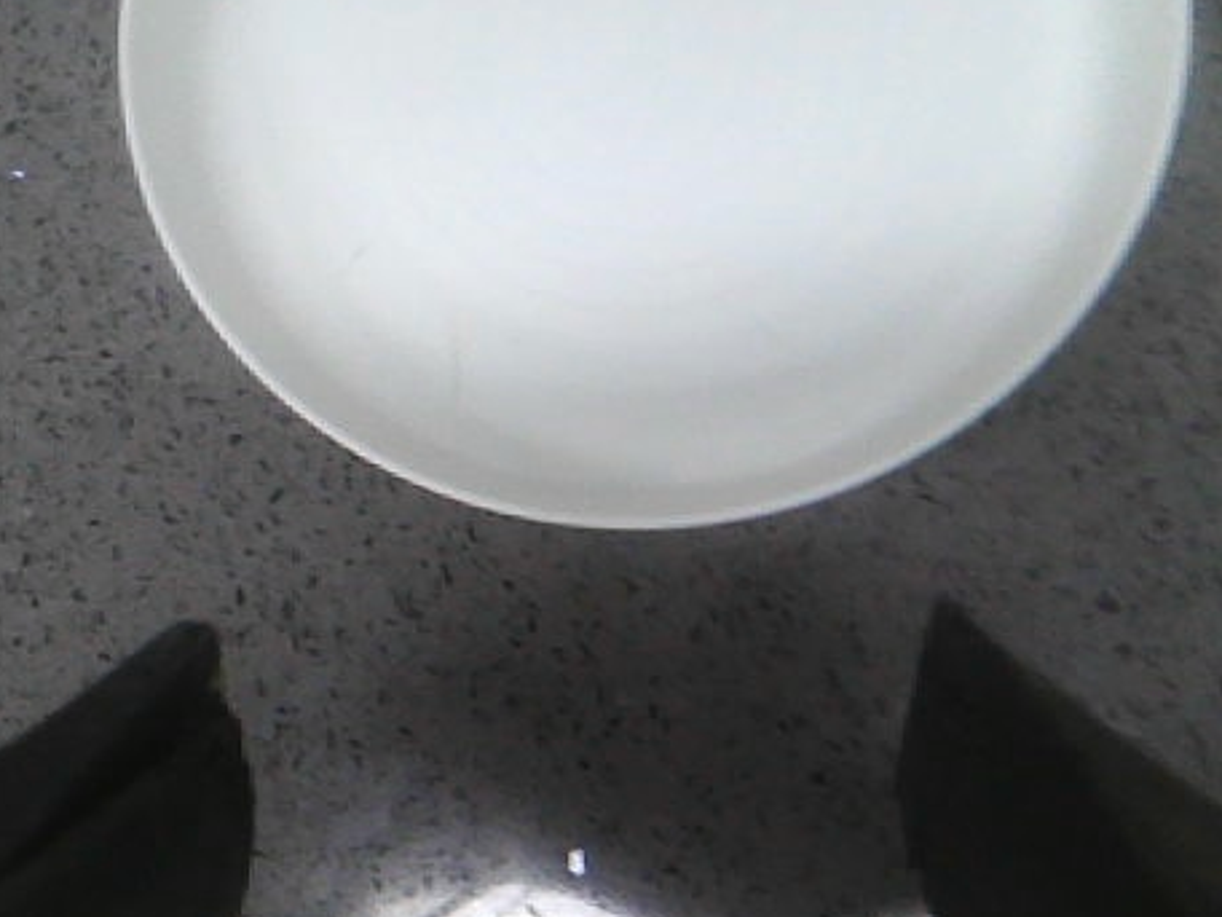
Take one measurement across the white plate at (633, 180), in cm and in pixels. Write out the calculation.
True span ~ 17.2 cm
Edge pixels: (143, 183), (1153, 183)
Span in pixels = 1153 - 143 = 1010 px
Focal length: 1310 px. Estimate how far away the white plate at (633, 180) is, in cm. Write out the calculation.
Distance from the camera = focal length * true span / span in pixels = 1310 * 17.2 / 1010 = 22.3 cm
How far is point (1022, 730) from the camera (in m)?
0.098
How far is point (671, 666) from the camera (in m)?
0.225
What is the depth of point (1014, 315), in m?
0.218
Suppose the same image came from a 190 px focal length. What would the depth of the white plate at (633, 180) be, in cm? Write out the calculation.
Distance from the camera = focal length * true span / span in pixels = 190 * 17.2 / 1010 = 3.2 cm
